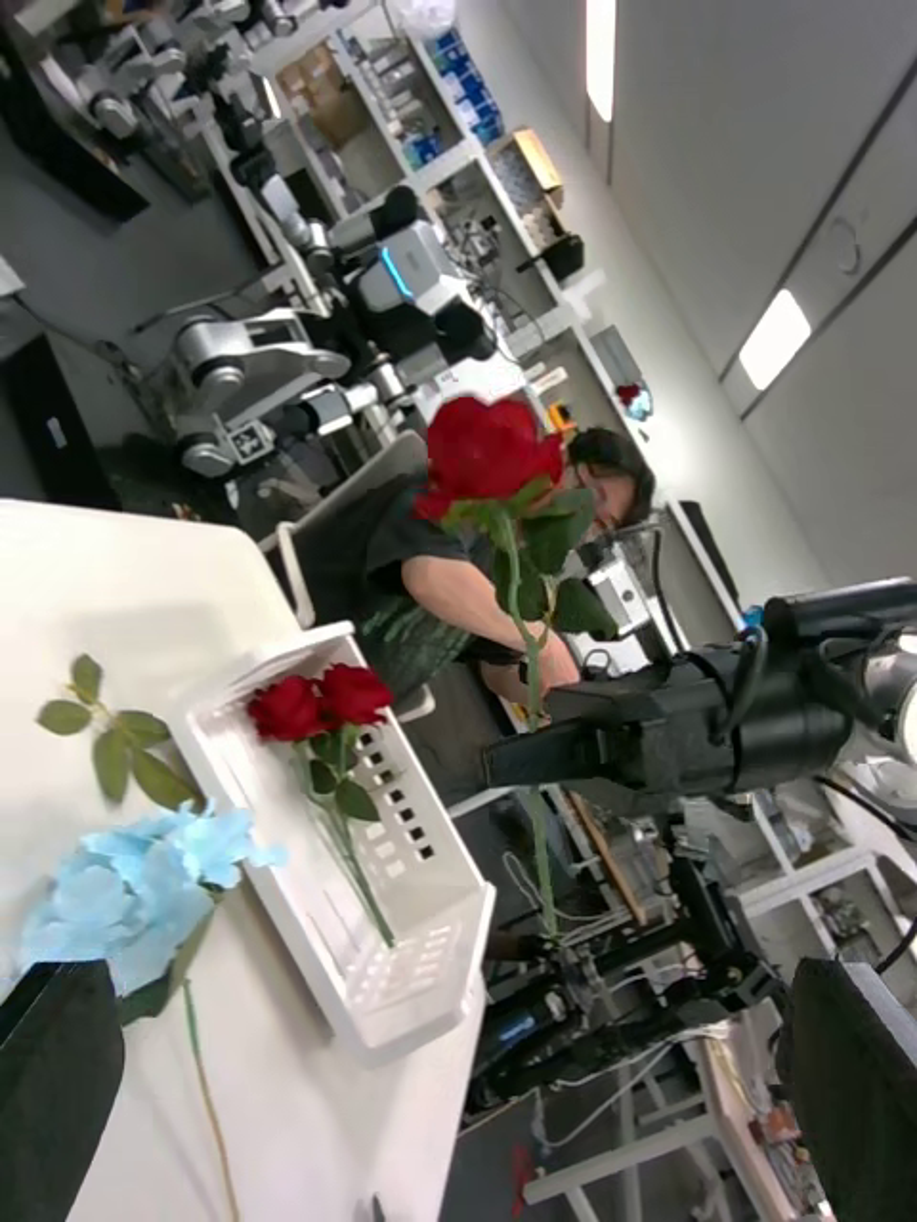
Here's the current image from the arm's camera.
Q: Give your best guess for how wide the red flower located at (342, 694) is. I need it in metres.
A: Roughly 0.077 m
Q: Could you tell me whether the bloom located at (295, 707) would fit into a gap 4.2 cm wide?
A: No
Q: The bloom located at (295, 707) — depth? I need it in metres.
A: Roughly 0.765 m
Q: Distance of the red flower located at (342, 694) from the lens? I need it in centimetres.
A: Roughly 78.5 cm
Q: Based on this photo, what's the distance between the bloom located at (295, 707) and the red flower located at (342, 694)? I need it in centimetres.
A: Roughly 5.1 cm
